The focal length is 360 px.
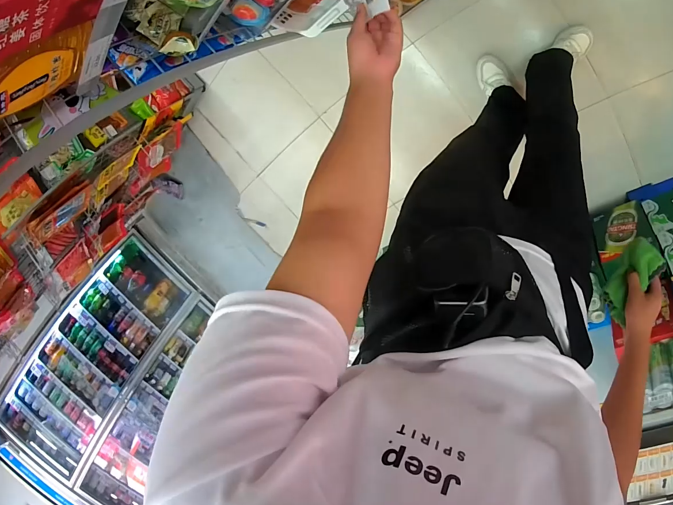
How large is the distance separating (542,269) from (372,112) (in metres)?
0.29

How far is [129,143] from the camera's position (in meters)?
1.20

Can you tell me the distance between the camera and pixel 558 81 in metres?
0.74

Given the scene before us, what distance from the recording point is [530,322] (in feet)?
1.07

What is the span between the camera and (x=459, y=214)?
0.47m

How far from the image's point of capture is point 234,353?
20.2 centimetres

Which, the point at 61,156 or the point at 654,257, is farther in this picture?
the point at 61,156

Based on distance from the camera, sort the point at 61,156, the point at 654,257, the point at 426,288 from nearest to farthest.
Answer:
the point at 426,288
the point at 654,257
the point at 61,156

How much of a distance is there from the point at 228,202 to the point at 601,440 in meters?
1.96

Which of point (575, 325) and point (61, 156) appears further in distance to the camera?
point (61, 156)

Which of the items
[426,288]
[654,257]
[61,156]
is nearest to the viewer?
[426,288]

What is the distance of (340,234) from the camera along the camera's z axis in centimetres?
30.4

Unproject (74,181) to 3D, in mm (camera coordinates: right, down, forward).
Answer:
(-939, -268, 985)

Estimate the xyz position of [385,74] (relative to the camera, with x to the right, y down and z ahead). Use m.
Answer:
(0.061, -0.244, 0.437)

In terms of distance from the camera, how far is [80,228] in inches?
50.79

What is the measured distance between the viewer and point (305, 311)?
245 millimetres

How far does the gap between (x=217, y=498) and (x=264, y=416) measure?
0.06m

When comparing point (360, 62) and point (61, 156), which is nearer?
point (360, 62)

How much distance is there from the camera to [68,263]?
3.867ft

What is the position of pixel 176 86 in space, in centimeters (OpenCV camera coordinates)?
(-71.0, -72.6, 130.9)

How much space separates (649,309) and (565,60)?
2.511 feet

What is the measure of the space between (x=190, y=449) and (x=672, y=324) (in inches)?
44.50

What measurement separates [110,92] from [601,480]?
621 mm
